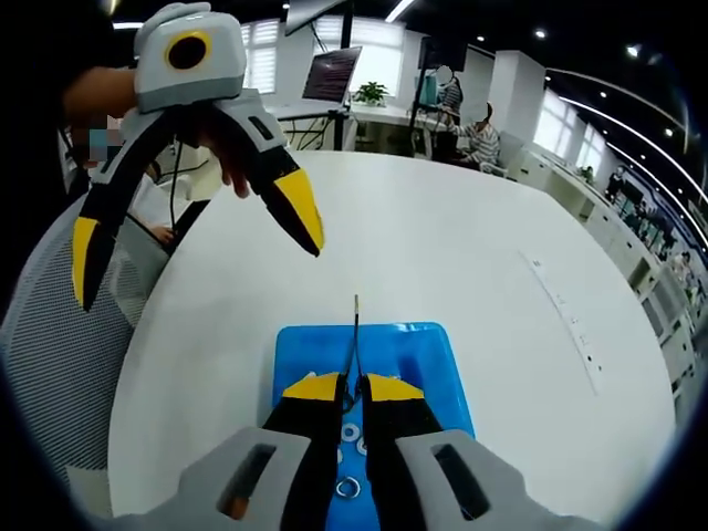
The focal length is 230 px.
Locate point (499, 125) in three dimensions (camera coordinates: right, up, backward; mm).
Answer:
(2276, 2297, -2660)

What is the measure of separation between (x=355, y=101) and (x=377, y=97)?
285 millimetres

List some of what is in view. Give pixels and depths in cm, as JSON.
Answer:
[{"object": "container", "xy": [311, 354], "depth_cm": 15.7}]

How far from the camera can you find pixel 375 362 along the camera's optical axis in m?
0.19

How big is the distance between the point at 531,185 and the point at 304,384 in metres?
3.40

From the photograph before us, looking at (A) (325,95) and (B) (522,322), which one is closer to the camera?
(B) (522,322)

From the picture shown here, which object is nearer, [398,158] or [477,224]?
[477,224]

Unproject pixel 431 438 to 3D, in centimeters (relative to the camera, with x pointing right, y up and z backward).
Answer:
(2.3, -5.1, -5.4)

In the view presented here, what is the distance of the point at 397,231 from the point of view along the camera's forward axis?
1.137ft

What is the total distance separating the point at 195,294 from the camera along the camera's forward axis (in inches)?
8.75

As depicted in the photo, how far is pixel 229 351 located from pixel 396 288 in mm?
189

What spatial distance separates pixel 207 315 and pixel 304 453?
0.21 m

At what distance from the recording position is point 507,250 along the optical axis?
351 mm

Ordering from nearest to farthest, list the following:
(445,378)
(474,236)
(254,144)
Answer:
(254,144)
(445,378)
(474,236)

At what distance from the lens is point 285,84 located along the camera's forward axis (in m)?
2.87

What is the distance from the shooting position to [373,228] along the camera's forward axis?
0.35m

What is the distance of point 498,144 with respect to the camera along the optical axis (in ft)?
5.05

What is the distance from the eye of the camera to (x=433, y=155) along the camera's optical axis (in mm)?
1976
